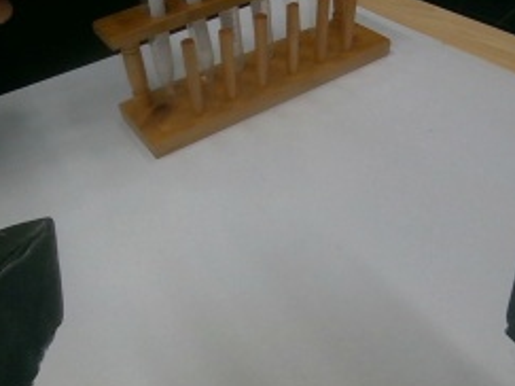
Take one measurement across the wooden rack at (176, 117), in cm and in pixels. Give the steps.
Actual span ≈ 19.8 cm
Edges: (133, 86), (354, 12)
Span in pixels = √((354 − 133)² + (86 − 12)²) = 233 px
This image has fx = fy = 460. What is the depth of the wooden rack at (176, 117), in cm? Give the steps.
Depth = focal length × actual span / span in pixels = 460 × 19.8 / 233 = 39.1 cm
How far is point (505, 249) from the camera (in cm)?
26.3
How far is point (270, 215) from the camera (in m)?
0.297
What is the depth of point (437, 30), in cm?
48.5
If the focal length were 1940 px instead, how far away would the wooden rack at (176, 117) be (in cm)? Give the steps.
Depth = focal length × actual span / span in pixels = 1940 × 19.8 / 233 = 164.9 cm
